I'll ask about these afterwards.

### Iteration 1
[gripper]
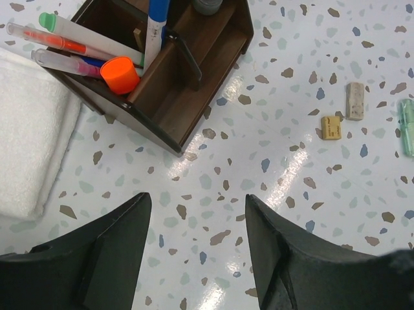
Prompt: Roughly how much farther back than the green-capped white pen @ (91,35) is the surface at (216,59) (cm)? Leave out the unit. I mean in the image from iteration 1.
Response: 11

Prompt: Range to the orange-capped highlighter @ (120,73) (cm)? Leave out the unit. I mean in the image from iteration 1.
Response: 20


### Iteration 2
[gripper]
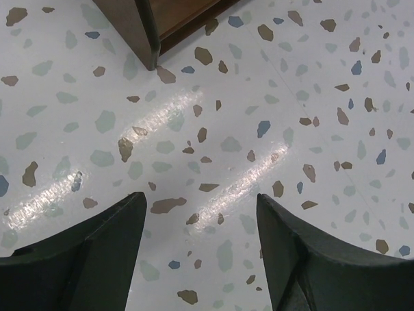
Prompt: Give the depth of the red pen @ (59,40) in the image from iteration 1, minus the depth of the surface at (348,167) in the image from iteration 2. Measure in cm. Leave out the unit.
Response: -9

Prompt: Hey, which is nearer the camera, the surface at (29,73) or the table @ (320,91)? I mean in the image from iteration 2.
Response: surface at (29,73)

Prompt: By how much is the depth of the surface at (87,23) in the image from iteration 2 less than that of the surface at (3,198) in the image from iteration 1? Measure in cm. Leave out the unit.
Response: 7

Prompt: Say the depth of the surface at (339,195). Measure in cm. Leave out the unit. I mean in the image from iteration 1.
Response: 35

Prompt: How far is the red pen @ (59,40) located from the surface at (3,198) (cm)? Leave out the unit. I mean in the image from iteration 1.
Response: 21

